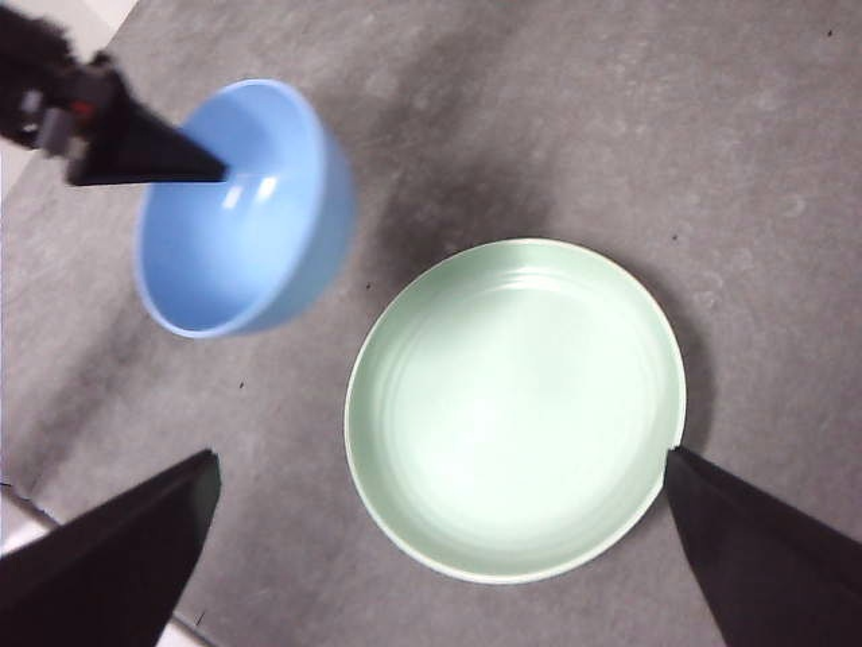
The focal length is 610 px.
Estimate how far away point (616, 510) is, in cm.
30.4
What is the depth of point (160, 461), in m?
0.455
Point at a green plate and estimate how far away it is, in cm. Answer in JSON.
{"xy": [516, 411], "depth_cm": 35.5}
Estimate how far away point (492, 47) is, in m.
0.494
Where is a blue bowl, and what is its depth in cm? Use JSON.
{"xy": [237, 252], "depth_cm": 37.0}
